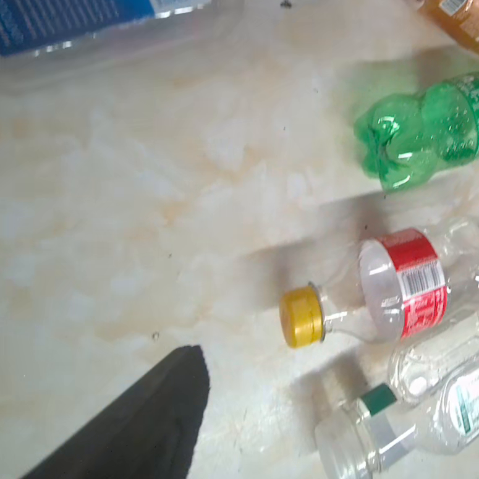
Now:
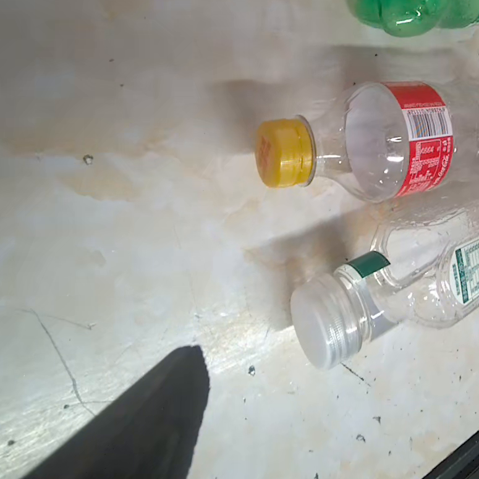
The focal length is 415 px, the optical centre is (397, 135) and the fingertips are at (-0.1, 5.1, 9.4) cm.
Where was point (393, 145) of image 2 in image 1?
[389, 306]
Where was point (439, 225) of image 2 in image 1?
[441, 360]
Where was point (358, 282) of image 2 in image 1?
[368, 417]
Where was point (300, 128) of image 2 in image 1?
[310, 298]
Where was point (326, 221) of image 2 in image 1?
[346, 353]
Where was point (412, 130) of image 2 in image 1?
[406, 290]
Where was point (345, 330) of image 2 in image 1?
[356, 466]
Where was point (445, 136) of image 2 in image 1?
[437, 288]
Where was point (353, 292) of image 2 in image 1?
[362, 429]
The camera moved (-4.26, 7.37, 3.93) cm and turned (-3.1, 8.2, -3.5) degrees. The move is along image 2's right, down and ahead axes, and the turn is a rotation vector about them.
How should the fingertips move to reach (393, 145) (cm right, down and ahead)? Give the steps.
Match in image 1: (389, 306)
Lens distortion: small, but non-square pixels can throw off triangulation
Estimated depth ≈ 20.6 cm
Right of the camera = (x - centre x) · depth / focal length = (393 - 397) · 20.6 / 415 = -0.2 cm
Down from the camera = (y - centre y) · depth / focal length = (145 - 135) · 20.6 / 415 = 0.5 cm
From the fingertips = (right, down, depth) - fingertips = (-0.2, 0.5, 20.6) - (-0.1, 5.1, 9.4) = (-0.1, -4.6, 11.2) cm
Would closing now pinch that exact spot? no
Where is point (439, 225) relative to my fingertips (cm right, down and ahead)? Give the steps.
Match in image 1: (441, 360)
Lens distortion: small, but non-square pixels can throw off triangulation
Estimated depth ≈ 23.5 cm
Right of the camera ≈ 2.4 cm
Down from the camera ≈ 4.8 cm
From the fingertips = (right, down, depth) - fingertips = (2.4, 4.8, 23.5) - (-0.1, 5.1, 9.4) = (2.5, -0.3, 14.1) cm
Would closing now pinch that exact spot? no
